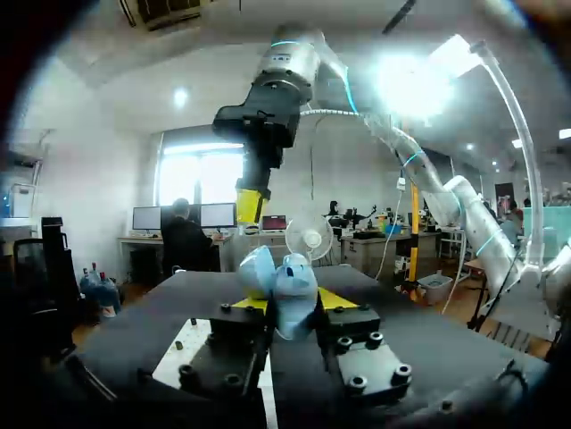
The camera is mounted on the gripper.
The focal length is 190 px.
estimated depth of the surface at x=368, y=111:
30.2 cm.
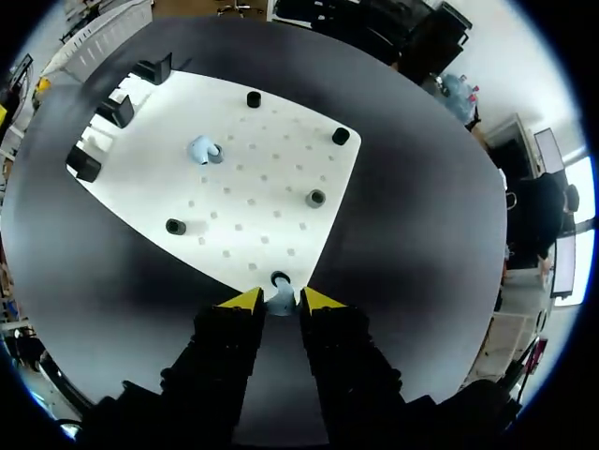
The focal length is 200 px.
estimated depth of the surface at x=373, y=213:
15.7 cm.
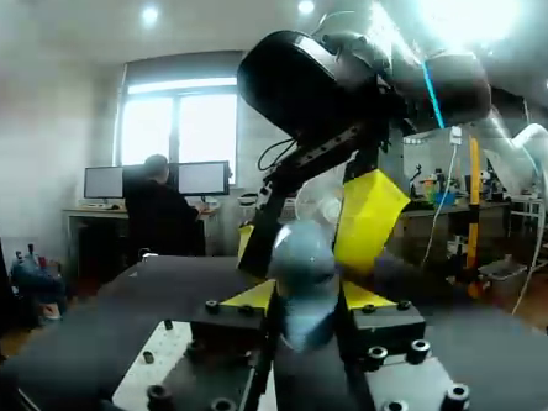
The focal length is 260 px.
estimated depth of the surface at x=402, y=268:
51.6 cm.
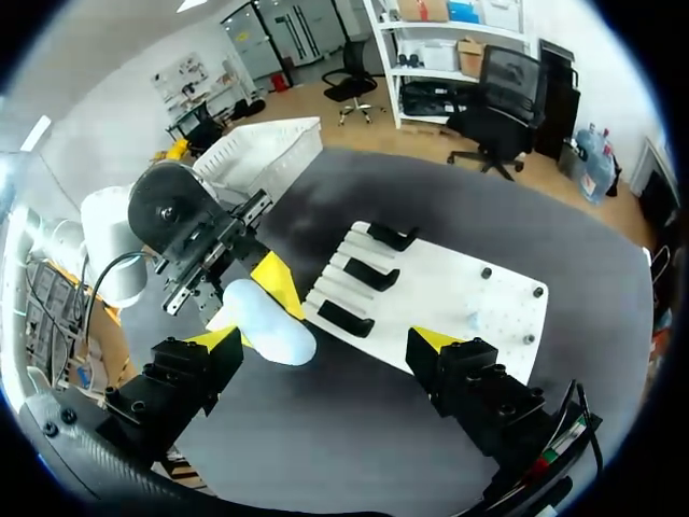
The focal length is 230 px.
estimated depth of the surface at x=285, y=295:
12.9 cm.
